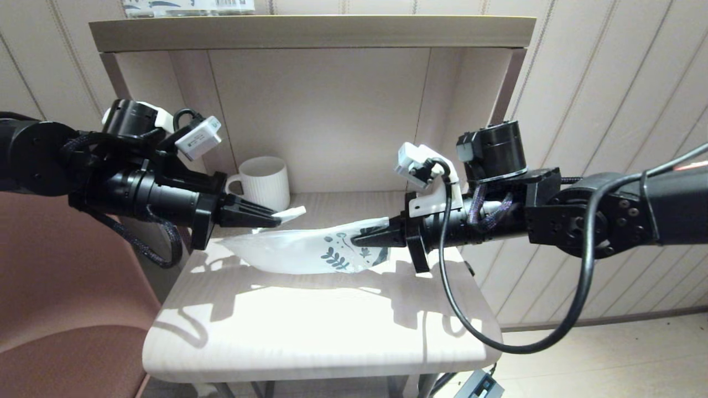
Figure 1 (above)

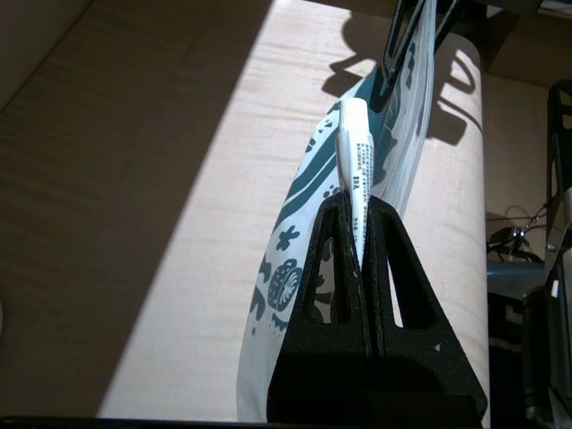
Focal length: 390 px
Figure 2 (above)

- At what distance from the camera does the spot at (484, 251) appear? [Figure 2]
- About 26.9 cm
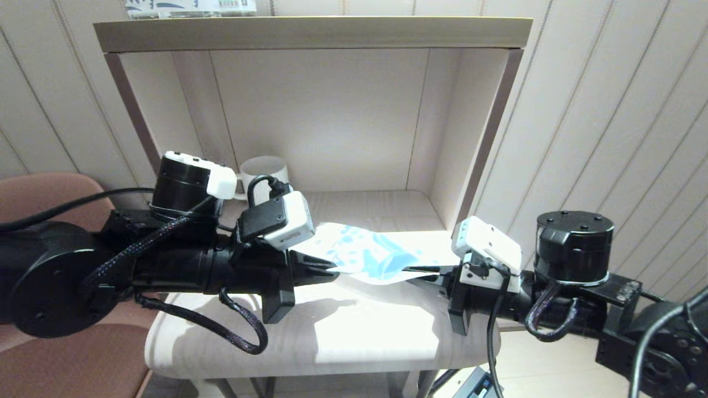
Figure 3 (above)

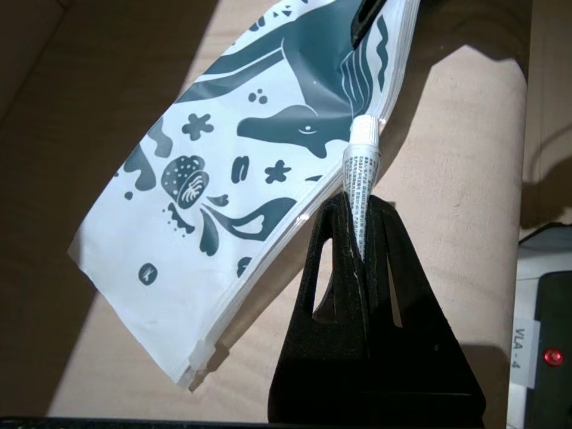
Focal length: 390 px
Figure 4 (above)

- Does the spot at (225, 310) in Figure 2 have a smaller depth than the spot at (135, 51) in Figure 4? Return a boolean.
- True
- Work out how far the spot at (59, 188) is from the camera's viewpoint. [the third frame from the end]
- About 26.1 cm
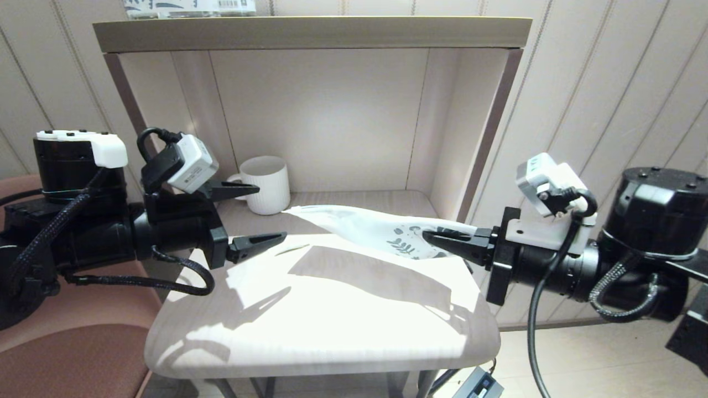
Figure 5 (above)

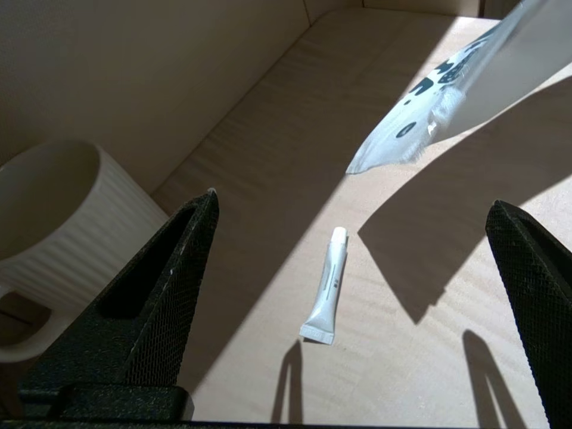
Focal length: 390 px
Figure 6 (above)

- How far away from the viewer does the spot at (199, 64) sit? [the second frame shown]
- About 32.7 cm
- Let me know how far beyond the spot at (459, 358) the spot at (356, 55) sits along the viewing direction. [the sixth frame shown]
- About 18.3 cm
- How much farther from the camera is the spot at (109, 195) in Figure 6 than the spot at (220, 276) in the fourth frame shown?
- 4.2 cm
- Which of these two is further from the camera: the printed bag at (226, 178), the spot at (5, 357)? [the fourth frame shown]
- The spot at (5, 357)
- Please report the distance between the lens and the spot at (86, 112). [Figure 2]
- About 29.4 cm
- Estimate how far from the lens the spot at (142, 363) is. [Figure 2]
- About 21.1 cm
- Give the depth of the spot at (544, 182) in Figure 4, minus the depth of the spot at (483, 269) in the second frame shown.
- 58.7 cm
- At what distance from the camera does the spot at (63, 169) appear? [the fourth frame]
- About 27.4 cm
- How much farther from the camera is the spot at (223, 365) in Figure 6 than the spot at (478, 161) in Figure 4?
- 4.3 cm
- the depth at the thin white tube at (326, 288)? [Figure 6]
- About 24.3 cm
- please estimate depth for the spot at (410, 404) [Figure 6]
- About 19.1 cm
